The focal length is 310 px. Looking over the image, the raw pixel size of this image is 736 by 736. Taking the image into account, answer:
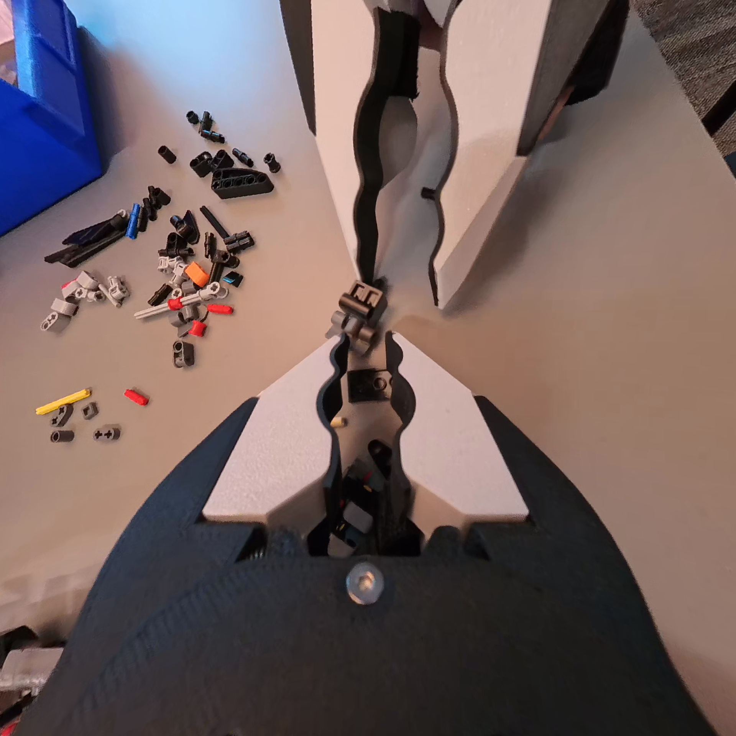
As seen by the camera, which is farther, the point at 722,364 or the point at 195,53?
the point at 195,53

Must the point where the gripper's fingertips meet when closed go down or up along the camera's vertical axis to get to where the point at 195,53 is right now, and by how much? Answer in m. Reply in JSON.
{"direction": "up", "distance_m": 0.221}

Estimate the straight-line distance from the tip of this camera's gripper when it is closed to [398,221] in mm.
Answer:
69

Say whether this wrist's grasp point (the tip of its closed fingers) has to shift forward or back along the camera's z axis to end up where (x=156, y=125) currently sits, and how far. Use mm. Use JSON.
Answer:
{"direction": "forward", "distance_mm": 76}

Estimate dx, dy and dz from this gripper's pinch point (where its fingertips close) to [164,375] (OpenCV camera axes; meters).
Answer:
(-0.122, 0.020, 0.034)

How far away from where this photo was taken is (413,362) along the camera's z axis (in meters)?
0.110

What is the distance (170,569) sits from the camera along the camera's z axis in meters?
0.054

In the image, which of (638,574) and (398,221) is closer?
(638,574)

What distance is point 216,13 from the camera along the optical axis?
23.5 cm

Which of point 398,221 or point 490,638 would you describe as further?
point 398,221

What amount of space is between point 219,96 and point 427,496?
0.956 feet

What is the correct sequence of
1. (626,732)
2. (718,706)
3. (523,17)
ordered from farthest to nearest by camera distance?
(718,706), (523,17), (626,732)

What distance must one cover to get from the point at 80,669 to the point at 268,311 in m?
0.154

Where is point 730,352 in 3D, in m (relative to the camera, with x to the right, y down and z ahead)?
(0.145, -0.006, 0.123)

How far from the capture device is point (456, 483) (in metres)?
0.069

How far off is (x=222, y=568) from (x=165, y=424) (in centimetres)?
15.4

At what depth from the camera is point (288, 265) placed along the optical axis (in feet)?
0.589

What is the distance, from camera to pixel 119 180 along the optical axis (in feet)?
0.743

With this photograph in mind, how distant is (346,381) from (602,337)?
0.118 m

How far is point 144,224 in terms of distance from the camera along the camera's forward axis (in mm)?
210

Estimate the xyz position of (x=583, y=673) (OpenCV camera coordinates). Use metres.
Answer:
(0.028, 0.040, 0.040)

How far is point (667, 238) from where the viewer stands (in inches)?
5.36

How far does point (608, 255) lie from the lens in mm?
141

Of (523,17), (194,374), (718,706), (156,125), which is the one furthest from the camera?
(156,125)

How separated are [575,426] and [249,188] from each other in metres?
0.218

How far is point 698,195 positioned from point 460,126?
0.125 meters

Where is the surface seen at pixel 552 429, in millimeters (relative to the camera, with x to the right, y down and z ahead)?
(79, 26, 133)
